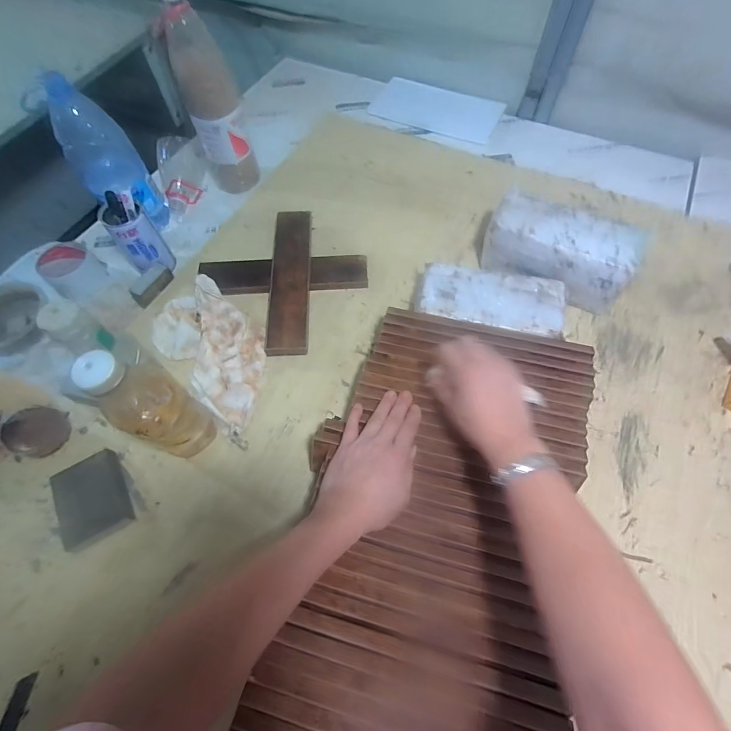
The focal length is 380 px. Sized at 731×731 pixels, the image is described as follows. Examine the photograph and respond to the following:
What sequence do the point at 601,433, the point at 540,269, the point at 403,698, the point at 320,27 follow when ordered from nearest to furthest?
the point at 403,698 → the point at 601,433 → the point at 540,269 → the point at 320,27

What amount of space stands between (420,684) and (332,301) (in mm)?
488

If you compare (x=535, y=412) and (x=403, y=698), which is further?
(x=535, y=412)

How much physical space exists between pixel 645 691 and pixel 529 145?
92.0 cm

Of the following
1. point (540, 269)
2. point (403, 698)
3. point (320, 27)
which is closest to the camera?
point (403, 698)

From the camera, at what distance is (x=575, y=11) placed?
0.713m

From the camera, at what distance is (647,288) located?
2.107 feet

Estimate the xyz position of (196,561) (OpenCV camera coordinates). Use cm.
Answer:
(-20.3, 23.6, 45.7)

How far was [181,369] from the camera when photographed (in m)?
0.574

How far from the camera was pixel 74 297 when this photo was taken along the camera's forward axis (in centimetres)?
63.9

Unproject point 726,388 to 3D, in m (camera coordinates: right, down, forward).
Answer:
(0.517, 0.033, 0.543)

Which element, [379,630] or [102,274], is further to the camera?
[102,274]

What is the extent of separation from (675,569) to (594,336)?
1.047 feet

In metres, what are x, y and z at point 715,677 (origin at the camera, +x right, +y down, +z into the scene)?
(0.360, 0.322, 0.391)

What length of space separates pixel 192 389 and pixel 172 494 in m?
0.142

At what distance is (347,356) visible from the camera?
571mm

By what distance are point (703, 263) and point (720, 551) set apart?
1.560 ft

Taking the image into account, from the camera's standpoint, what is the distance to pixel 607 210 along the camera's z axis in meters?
0.725

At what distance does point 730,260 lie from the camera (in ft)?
2.120

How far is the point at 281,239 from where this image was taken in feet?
2.107

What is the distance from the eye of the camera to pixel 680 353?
0.573 meters

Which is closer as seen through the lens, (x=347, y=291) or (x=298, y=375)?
(x=298, y=375)

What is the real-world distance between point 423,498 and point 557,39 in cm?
91.6
